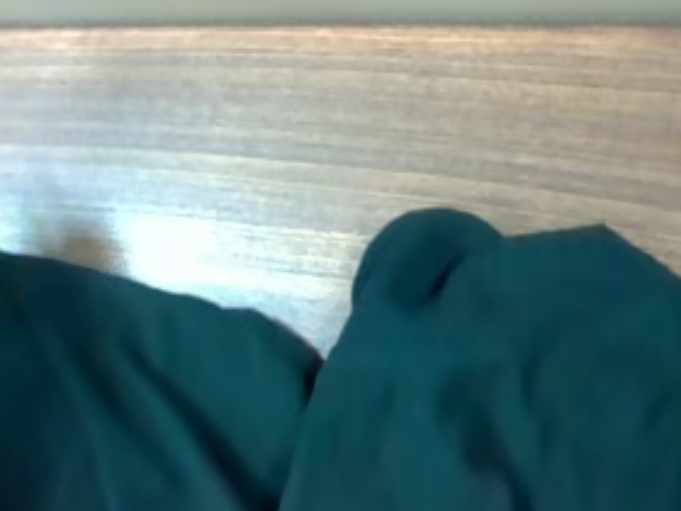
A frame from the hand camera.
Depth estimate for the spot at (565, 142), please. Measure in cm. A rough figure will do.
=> 41 centimeters
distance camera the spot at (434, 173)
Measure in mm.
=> 429 millimeters
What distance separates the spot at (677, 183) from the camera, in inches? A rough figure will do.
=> 15 inches
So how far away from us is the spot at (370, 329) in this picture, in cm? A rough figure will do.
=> 37 centimeters
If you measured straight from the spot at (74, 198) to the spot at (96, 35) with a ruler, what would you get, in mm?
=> 131 millimeters
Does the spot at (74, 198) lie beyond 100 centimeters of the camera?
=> no
